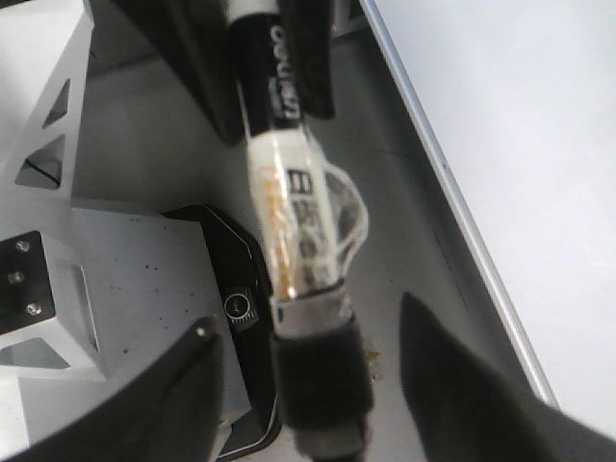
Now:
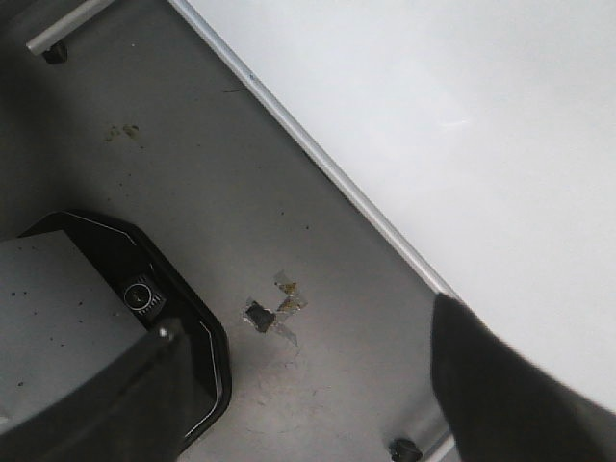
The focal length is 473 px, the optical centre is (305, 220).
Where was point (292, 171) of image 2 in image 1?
[415, 244]
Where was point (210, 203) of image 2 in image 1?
hidden
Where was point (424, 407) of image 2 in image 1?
out of view
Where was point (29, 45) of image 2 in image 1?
hidden
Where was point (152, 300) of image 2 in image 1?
[247, 315]
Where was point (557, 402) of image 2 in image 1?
on the gripper
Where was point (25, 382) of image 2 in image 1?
[129, 350]
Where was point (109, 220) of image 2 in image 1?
[236, 227]
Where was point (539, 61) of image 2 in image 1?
out of view
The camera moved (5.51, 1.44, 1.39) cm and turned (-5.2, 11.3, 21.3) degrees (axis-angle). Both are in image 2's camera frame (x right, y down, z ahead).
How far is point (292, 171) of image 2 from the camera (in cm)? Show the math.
In image 1: (415, 244)
Lens distortion: small
Corrected for the turn = (415, 244) rotated by (5.2, -11.3, -21.3) degrees = (315, 178)
Disparity in x = 315 - 292 = 23 px
Pixels from centre = 315 - 305 = 10 px
Depth = (focal length * move right - pixels from centre * move ahead) / disparity = (473 * 5.51 - 10 * 1.39) / 23 = (2606.23 - 13.9) / 23 = 2592.33 / 23 = 112.7 cm
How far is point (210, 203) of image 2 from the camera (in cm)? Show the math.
In image 1: hidden, so can't triangulate
Depth ≈ 108.2 cm
